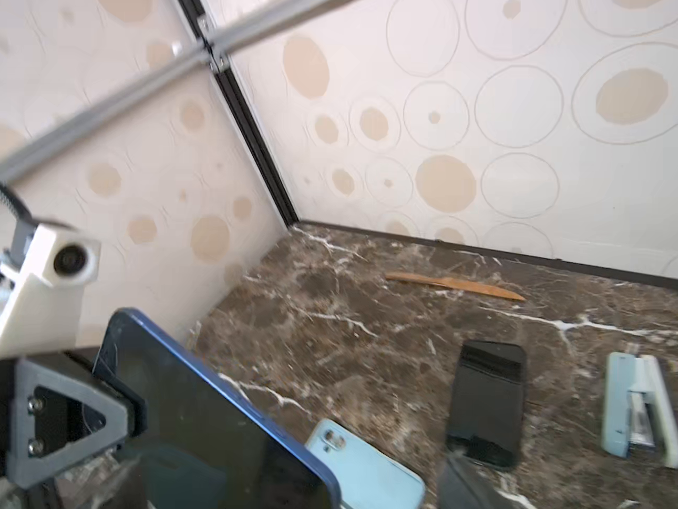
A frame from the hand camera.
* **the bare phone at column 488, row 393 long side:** 0.146 metres
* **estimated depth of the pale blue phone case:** 0.405 metres
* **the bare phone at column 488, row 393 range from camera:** 0.423 metres
